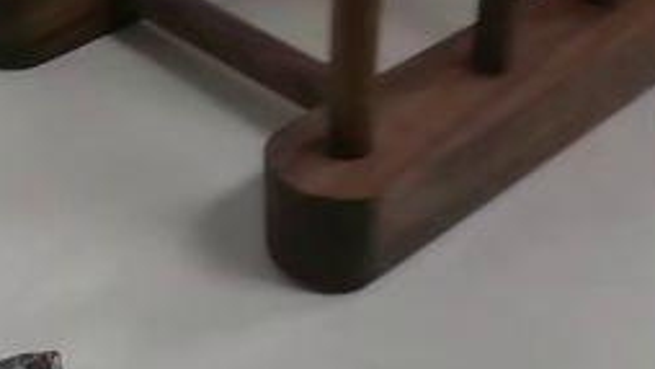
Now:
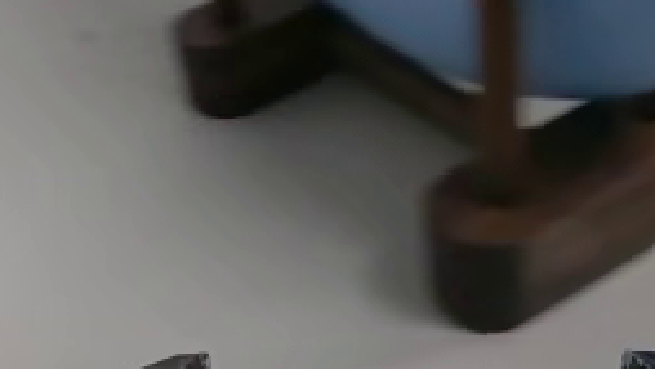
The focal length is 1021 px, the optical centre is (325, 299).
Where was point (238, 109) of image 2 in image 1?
[24, 60]
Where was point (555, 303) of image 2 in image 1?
[399, 262]
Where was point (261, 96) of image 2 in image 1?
[51, 45]
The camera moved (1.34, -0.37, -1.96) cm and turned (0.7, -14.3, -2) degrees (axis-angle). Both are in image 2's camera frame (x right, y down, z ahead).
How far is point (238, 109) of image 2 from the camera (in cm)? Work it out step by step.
Same point in image 1: (24, 60)
Lens distortion: small
Without the rotation = (24, 60) rotated by (-0.7, 14.3, 2) degrees = (295, 77)
Shift in x = 295 - 238 = 57 px
Pixels from centre = 295 - 325 = -30 px
Depth = (focal length · move right - pixels from centre · move ahead) / shift = (1021 · 1.34 - (-30) · (-1.96)) / 57 = (1368.14 - 58.8) / 57 = 1309.34 / 57 = 23.0 cm
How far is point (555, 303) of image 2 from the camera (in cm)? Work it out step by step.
Same point in image 1: (399, 262)
Lens distortion: small
Without the rotation = (399, 262) rotated by (-0.7, 14.3, 2) degrees = (667, 280)
Shift in x = 667 - 555 = 112 px
Pixels from centre = 667 - 325 = 342 px
Depth = (focal length · move right - pixels from centre · move ahead) / shift = (1021 · 1.34 - 342 · (-1.96)) / 112 = (1368.14 - (-670.32)) / 112 = 2038.46 / 112 = 18.2 cm
